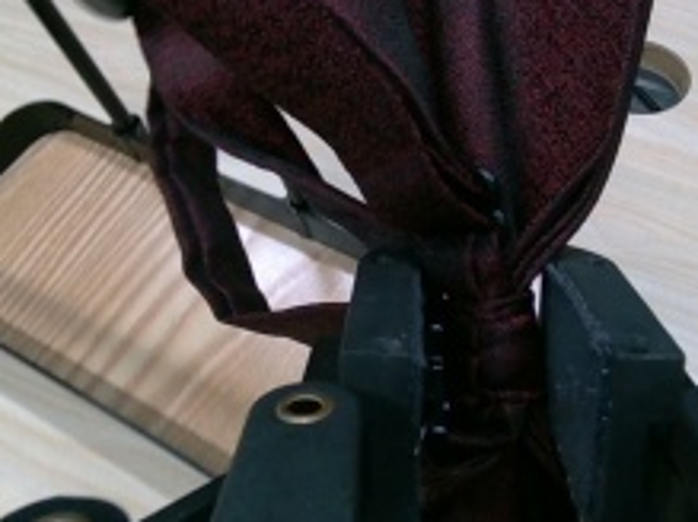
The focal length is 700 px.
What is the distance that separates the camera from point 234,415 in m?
0.25

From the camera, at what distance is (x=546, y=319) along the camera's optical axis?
94mm

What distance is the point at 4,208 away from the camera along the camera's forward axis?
1.039ft

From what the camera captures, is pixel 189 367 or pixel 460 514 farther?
pixel 189 367

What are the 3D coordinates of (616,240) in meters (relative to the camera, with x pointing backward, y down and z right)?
(-0.271, -0.008, 0.109)

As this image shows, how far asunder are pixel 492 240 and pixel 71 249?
0.805 ft

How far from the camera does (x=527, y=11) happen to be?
0.09m

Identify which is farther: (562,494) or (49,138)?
(49,138)

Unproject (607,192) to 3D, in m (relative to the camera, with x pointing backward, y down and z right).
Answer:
(-0.284, -0.029, 0.110)

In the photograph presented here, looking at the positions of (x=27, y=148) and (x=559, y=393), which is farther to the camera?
(x=27, y=148)

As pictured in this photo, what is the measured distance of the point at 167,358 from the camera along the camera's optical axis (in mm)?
269

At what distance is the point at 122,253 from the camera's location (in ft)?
0.97

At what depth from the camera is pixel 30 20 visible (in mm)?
399

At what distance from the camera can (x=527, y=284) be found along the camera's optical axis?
95 millimetres

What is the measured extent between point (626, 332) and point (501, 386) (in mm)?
23

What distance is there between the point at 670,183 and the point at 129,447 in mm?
239

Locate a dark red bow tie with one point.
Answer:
(447, 52)

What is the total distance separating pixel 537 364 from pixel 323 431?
39 mm
